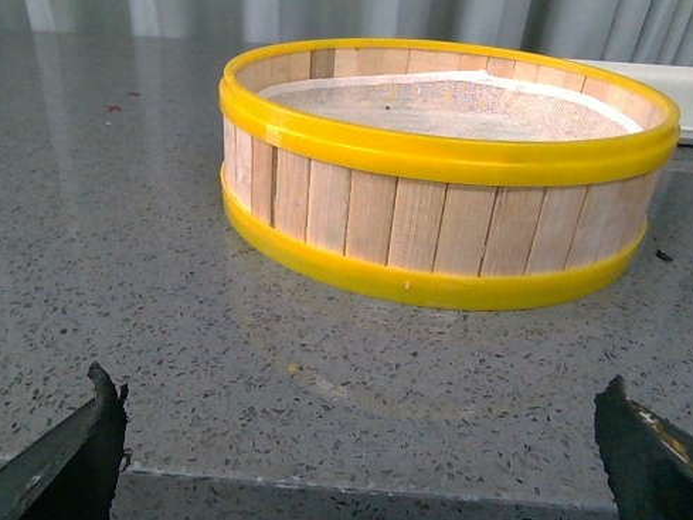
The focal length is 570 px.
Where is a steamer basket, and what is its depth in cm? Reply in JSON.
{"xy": [469, 220], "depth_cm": 20.7}
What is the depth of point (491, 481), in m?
0.156
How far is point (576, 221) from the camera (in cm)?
21.3
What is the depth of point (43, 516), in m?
0.073
